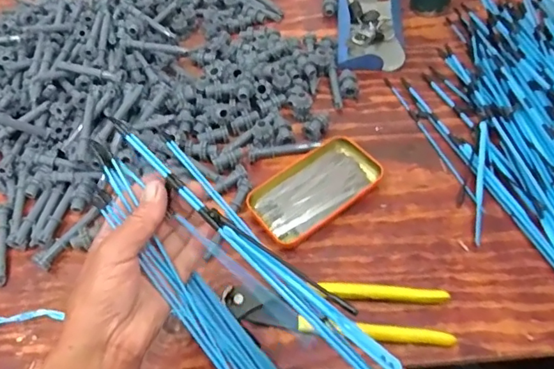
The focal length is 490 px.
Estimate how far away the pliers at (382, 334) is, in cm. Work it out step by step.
Opposite edges: (220, 295), (454, 346)
True size parallel to the image plane ≈ 21.8 cm
Size in the image = √((454 - 220)² + (346 - 295)²) = 239 px
Distance from the camera = focal length · true size / size in the image = 490 · 21.8 / 239 = 44.7 cm
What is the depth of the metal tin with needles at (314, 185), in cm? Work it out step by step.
Opposite edges: (262, 227), (365, 150)
True size parallel to the image plane ≈ 13.8 cm
Size in the image = √((365 - 262)² + (227 - 150)²) = 129 px
Distance from the camera = focal length · true size / size in the image = 490 · 13.8 / 129 = 52.4 cm
